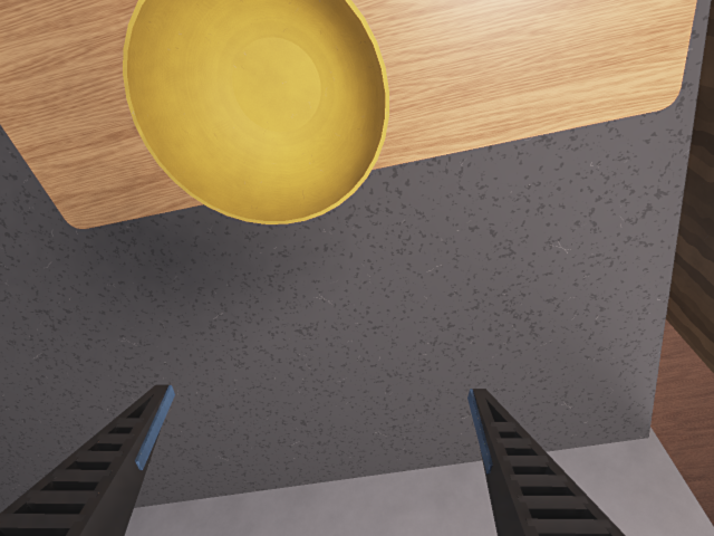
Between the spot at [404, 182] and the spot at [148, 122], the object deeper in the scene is the spot at [404, 182].
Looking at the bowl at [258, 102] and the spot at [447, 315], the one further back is the spot at [447, 315].
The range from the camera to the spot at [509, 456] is 109 millimetres.
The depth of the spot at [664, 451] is 620 millimetres.
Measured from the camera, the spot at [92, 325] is 543 millimetres away.
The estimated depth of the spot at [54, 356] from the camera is 577 millimetres.
